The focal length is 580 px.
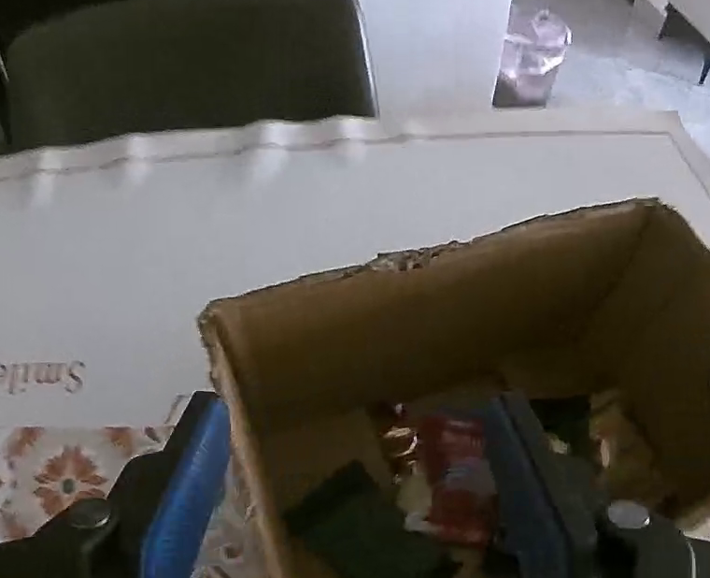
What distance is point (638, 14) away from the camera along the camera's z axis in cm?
223.8

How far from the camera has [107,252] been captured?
433 mm

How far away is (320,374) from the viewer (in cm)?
28.9

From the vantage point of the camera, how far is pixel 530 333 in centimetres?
33.3

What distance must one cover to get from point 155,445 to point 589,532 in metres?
0.319

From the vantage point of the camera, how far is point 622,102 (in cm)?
179.3

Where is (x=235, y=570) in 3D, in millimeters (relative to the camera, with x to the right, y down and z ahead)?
(-68, 163, 299)

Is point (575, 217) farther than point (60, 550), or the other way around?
point (575, 217)

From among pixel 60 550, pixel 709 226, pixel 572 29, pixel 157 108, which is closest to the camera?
pixel 60 550

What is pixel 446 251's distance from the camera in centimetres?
24.3

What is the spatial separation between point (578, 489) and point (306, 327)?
0.578ft

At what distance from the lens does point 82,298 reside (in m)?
0.407

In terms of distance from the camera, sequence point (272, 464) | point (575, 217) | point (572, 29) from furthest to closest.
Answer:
point (572, 29)
point (272, 464)
point (575, 217)

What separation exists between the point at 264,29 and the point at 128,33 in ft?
0.439

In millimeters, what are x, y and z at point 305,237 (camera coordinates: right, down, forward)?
(-39, -40, 447)

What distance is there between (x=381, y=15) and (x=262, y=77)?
2.733ft

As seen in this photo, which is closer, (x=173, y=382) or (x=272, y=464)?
(x=272, y=464)

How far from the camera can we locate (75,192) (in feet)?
1.558

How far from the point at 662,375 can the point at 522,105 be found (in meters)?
1.519

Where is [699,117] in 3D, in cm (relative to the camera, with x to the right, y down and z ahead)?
(126.3, -61.2, 176.3)

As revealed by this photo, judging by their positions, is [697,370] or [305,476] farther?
[305,476]

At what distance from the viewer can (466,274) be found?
0.842 ft

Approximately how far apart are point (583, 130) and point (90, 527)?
1.854 feet
